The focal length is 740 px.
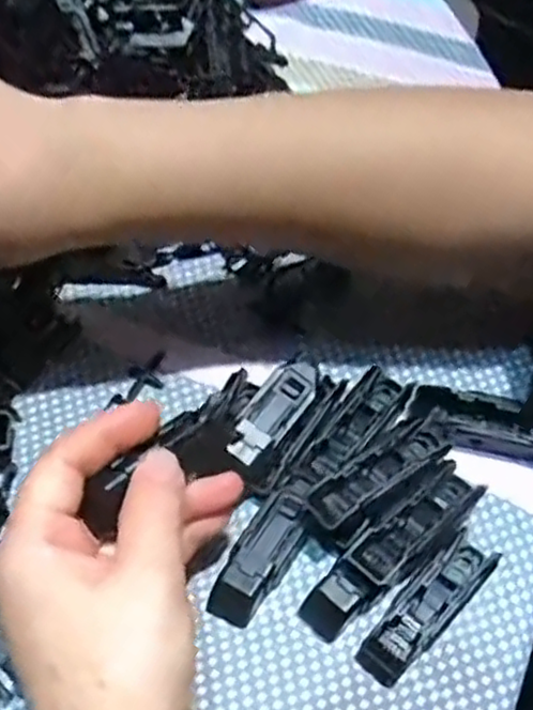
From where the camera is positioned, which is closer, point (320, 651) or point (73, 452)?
point (73, 452)

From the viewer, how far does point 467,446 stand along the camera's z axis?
1.042ft

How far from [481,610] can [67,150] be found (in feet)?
0.746

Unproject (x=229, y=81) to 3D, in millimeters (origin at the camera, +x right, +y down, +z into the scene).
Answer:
(-18, -136, 415)

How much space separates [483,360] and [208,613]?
0.564 ft

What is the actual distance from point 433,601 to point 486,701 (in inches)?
1.66

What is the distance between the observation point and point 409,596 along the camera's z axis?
270mm

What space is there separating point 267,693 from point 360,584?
0.054m

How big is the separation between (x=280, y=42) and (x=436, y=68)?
0.310ft

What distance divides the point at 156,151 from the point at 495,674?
0.230 metres

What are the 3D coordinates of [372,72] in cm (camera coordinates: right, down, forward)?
(6.4, -16.2, 47.3)

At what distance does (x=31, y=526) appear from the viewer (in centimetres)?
22.0

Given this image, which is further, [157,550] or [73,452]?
[73,452]

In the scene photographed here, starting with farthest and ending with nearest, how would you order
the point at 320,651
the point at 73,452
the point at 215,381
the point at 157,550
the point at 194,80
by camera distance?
1. the point at 194,80
2. the point at 215,381
3. the point at 320,651
4. the point at 73,452
5. the point at 157,550

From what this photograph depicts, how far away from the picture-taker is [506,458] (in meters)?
0.316

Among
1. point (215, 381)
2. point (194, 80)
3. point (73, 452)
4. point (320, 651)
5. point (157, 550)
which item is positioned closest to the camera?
point (157, 550)

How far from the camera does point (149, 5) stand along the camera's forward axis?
16.18 inches

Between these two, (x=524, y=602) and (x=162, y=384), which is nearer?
(x=524, y=602)

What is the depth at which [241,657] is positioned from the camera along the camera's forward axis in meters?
0.269

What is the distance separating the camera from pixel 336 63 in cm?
47.9

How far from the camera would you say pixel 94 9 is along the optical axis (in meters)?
0.405

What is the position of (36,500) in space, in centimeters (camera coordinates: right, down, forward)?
(-7.0, 4.6, 22.7)

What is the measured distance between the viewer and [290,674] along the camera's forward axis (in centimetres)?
26.4
